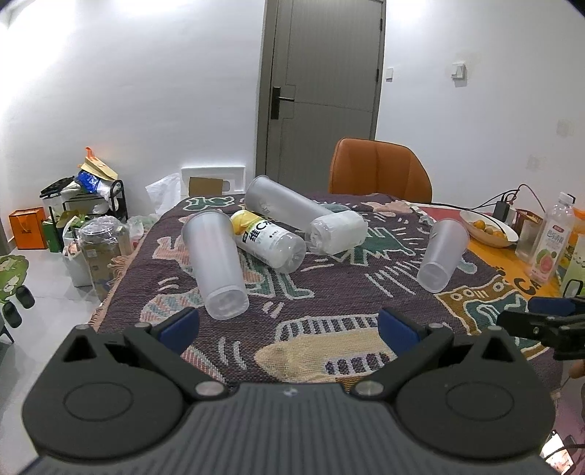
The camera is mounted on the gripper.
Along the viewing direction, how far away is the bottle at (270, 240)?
approximately 0.40 m

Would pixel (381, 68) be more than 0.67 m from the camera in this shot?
yes

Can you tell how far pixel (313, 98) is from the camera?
approximately 1.71 m

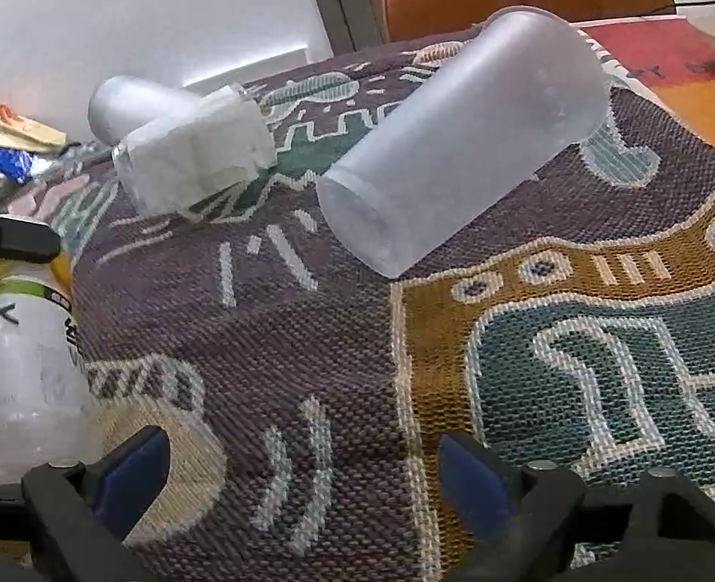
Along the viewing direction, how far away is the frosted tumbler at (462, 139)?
approximately 0.24 m

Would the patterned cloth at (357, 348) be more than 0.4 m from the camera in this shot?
no

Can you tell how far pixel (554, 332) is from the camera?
approximately 0.19 m

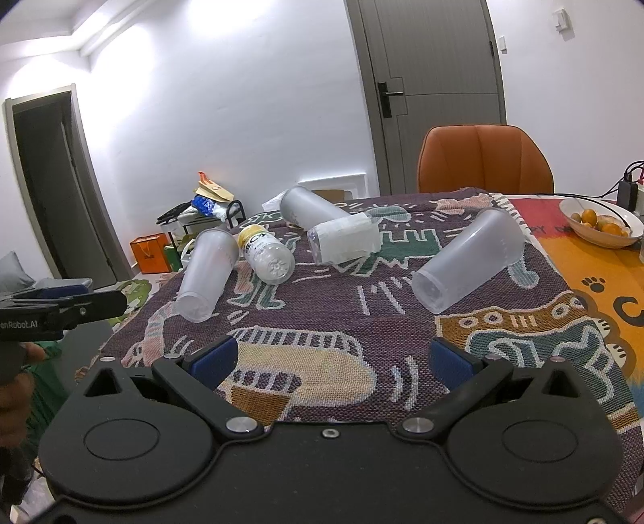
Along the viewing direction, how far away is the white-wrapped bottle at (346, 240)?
approximately 0.45 m

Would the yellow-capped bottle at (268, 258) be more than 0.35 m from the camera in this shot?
yes

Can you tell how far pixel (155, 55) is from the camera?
approximately 1.60 m

